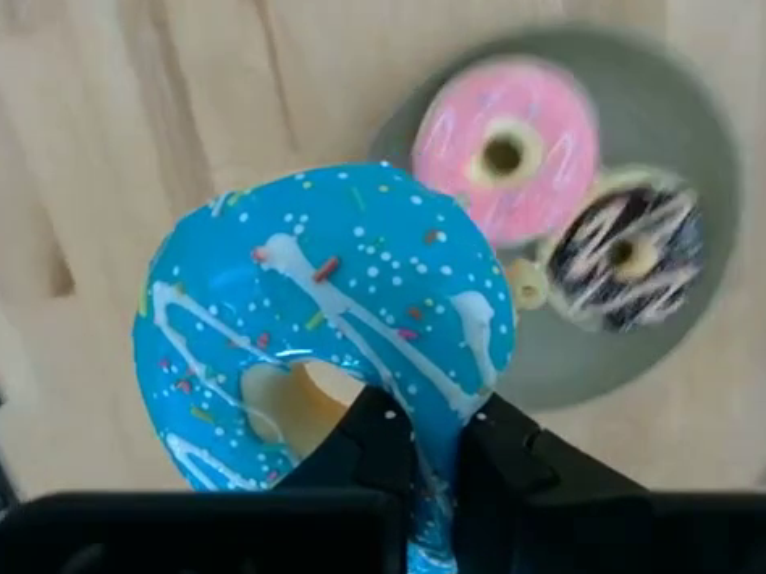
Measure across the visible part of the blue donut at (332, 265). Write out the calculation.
True size ≈ 6.5 cm
Edges: (141, 303), (490, 394)
Size in pixels = √((490 - 141)² + (394 - 303)²) = 361 px
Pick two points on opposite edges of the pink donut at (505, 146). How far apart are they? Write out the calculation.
True size ≈ 8.4 cm
Edges: (446, 86), (581, 202)
Size in pixels = √((581 - 446)² + (202 - 86)²) = 178 px
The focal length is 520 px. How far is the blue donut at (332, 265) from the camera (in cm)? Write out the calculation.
Distance = focal length × true size / size in pixels = 520 × 6.5 / 361 = 9.4 cm
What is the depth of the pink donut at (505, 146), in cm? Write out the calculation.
Distance = focal length × true size / size in pixels = 520 × 8.4 / 178 = 24.5 cm
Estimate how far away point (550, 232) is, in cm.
26.0
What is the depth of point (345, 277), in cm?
8.6
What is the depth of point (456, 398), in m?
0.08
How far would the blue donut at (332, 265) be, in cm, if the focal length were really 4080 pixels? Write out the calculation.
Distance = focal length × true size / size in pixels = 4080 × 6.5 / 361 = 73.5 cm
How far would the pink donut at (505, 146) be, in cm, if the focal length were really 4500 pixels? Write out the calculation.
Distance = focal length × true size / size in pixels = 4500 × 8.4 / 178 = 212.4 cm
